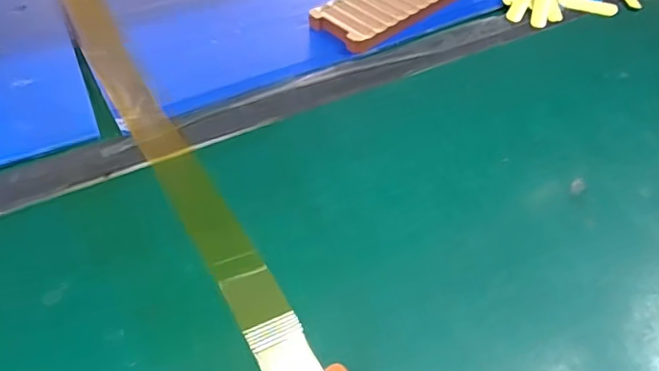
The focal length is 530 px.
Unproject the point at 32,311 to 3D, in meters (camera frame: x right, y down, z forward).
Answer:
(-0.178, 0.075, 0.334)

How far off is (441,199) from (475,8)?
10.78 inches

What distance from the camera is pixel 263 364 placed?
0.871ft

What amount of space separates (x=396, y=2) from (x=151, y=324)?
0.39 metres

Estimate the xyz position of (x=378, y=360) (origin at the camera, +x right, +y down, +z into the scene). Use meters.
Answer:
(0.029, 0.102, 0.313)

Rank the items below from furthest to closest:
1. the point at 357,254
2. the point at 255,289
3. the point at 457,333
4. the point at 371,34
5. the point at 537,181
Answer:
the point at 371,34, the point at 537,181, the point at 357,254, the point at 457,333, the point at 255,289

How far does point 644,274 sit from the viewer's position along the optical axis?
13.97 inches

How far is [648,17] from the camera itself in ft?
1.79

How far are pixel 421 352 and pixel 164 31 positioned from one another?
38.9 centimetres

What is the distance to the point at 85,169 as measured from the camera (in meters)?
0.41

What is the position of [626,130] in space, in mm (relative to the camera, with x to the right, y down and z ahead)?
(251, -47, 434)

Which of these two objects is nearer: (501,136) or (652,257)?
(652,257)

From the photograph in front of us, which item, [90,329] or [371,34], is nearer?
[90,329]

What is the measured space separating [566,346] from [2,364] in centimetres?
32.7

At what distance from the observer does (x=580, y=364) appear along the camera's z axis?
1.009 feet

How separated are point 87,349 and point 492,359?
237mm

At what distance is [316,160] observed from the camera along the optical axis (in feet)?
1.37

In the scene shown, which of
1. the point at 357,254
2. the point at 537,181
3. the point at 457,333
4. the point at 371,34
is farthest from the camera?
the point at 371,34

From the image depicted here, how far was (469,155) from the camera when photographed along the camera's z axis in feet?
1.37

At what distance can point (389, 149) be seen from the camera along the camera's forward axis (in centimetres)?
41.9

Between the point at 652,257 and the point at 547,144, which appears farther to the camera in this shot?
the point at 547,144

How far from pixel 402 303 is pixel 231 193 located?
0.14 meters

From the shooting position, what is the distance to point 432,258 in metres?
0.36
